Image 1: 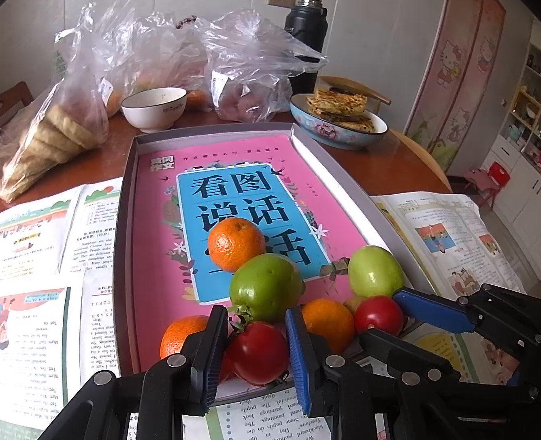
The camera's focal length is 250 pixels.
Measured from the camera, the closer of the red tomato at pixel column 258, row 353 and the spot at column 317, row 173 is the red tomato at pixel column 258, row 353.
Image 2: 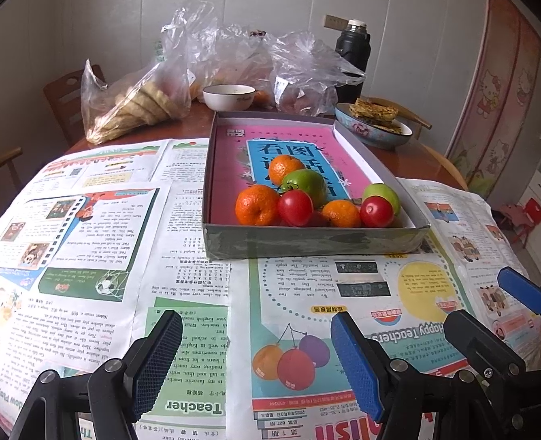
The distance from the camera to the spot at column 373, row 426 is 11cm.
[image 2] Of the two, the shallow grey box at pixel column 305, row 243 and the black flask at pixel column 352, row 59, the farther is the black flask.
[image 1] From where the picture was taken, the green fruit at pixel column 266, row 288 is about 13cm away.
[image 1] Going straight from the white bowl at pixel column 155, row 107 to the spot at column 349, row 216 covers 31cm.
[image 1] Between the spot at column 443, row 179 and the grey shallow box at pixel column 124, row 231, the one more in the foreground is the grey shallow box at pixel column 124, row 231.
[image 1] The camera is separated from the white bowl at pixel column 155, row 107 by 32cm.
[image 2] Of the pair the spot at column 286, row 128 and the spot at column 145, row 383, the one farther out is the spot at column 286, row 128.
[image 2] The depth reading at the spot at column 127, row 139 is 40cm.
